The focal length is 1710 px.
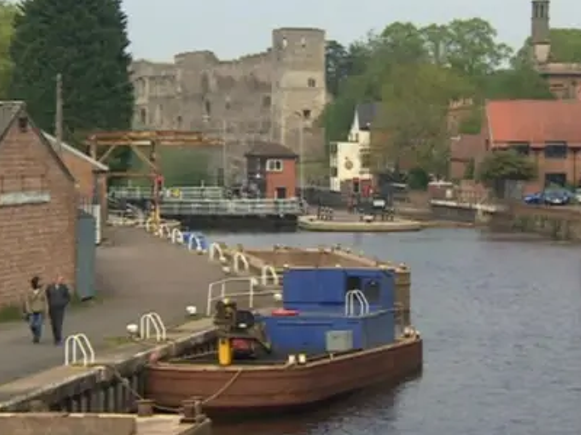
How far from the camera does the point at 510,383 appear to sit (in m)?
36.7

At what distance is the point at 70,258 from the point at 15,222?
9.23 ft

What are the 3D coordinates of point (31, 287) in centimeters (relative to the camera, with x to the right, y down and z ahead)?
(-535, 145, 3547)

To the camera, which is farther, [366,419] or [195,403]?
[366,419]

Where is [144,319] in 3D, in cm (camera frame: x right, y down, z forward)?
(-293, 205, 3446)

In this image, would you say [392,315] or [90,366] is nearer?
[90,366]

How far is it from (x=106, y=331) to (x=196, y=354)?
2248mm

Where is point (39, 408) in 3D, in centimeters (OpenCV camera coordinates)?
(-375, 286, 2571)

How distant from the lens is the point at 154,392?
3057cm

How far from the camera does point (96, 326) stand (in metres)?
35.3

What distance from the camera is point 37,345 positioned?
31913 mm

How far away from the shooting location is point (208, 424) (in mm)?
22855

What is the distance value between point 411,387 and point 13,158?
385 inches

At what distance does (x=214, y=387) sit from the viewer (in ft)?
102

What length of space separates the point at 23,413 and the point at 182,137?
166ft

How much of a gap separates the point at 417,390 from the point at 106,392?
8.85 metres

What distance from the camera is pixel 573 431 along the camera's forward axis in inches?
1229

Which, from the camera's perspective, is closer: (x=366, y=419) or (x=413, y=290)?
(x=366, y=419)

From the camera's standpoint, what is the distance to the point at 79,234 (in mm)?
40743

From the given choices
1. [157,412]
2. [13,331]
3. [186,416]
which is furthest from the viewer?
[13,331]

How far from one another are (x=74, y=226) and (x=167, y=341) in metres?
7.53

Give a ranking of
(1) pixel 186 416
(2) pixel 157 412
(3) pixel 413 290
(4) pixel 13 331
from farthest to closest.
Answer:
1. (3) pixel 413 290
2. (4) pixel 13 331
3. (2) pixel 157 412
4. (1) pixel 186 416

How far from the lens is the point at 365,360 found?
3471 centimetres
